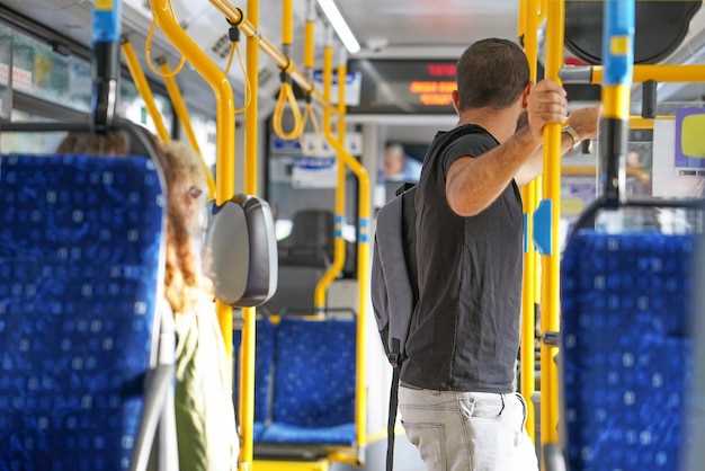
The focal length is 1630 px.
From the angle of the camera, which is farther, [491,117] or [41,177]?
[491,117]

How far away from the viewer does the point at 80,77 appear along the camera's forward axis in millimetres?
9266

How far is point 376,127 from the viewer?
1371 centimetres

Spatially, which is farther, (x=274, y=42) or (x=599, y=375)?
(x=274, y=42)

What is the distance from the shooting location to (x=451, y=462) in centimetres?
400

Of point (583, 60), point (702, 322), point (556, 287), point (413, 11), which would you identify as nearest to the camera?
point (702, 322)

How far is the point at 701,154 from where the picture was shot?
18.8ft

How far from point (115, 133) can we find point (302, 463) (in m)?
7.36

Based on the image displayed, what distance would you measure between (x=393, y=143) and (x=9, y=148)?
7.61 metres

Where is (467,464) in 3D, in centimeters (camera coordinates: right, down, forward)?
(28, 56, 396)

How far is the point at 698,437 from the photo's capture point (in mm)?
2409

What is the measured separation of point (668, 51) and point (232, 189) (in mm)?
1910

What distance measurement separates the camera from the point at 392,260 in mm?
4396

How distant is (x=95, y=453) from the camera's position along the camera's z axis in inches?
107

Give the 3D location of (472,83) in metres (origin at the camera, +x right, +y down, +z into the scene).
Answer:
(0.31, -0.39, 4.17)

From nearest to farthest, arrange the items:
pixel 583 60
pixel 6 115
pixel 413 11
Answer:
pixel 583 60 < pixel 6 115 < pixel 413 11

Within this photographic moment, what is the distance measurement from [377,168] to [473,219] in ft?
32.9

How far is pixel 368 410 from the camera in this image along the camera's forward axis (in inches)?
503

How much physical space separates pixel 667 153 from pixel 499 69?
6.12ft

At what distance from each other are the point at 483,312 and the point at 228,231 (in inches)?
27.4

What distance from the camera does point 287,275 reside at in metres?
13.1

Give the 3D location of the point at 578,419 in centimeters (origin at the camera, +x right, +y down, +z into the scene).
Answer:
(34, 28, 248)

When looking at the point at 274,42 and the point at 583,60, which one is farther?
the point at 274,42
